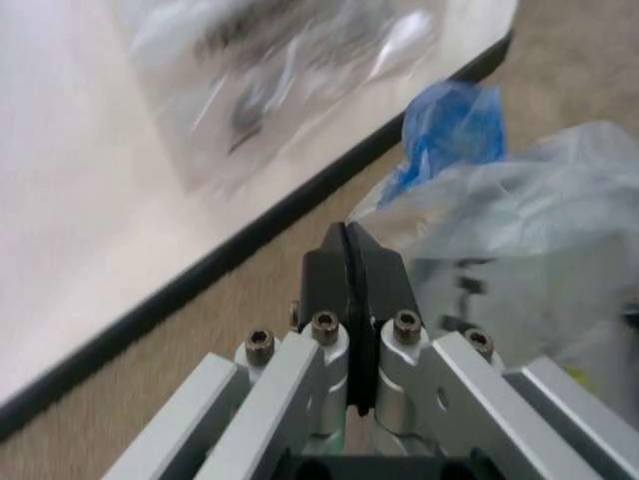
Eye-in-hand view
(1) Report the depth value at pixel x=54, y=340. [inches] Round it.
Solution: 16 in.
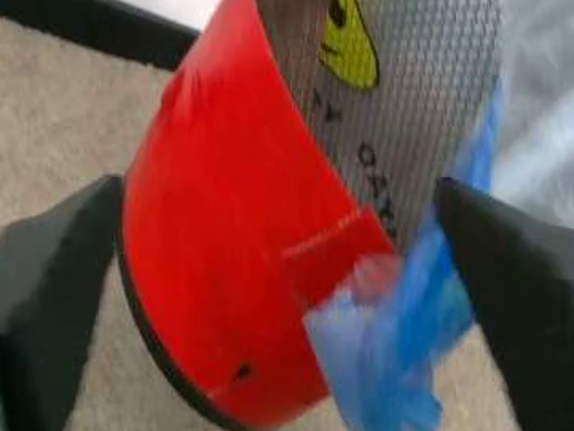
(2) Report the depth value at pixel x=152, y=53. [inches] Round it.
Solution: 24 in.
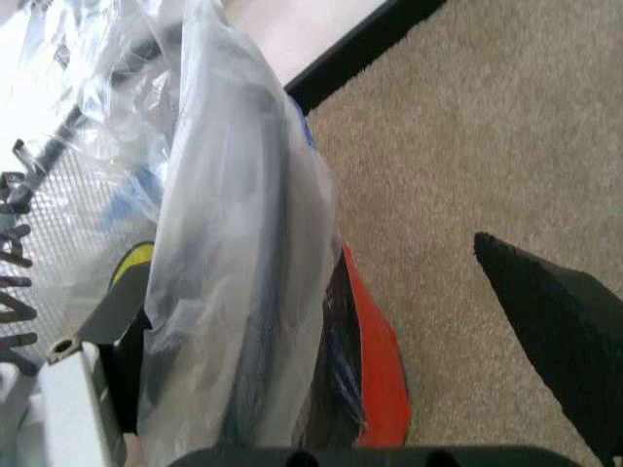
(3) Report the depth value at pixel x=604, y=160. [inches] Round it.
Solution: 11 in.
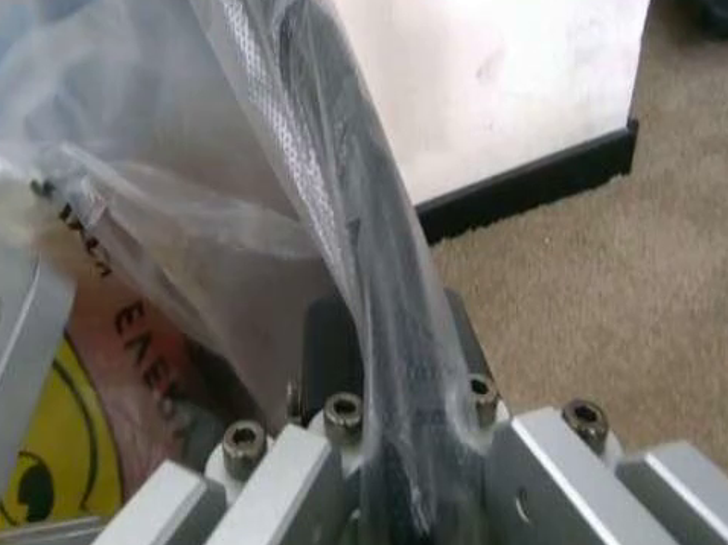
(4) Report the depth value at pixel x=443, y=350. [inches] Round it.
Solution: 4 in.
